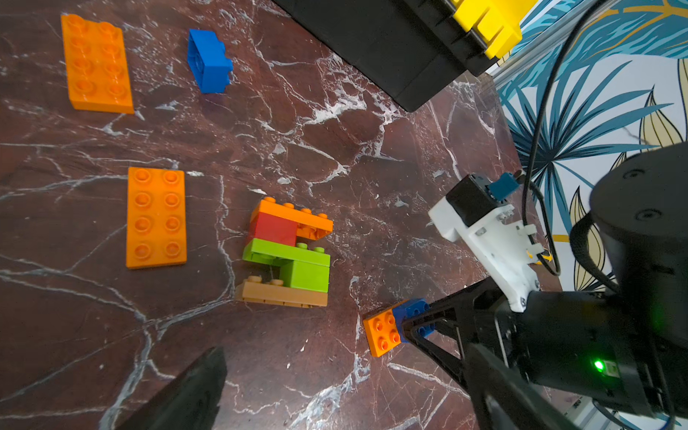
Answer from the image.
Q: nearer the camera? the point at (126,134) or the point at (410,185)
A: Closer: the point at (126,134)
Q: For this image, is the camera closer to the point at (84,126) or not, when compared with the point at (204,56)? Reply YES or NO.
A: YES
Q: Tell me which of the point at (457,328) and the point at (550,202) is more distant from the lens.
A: The point at (550,202).
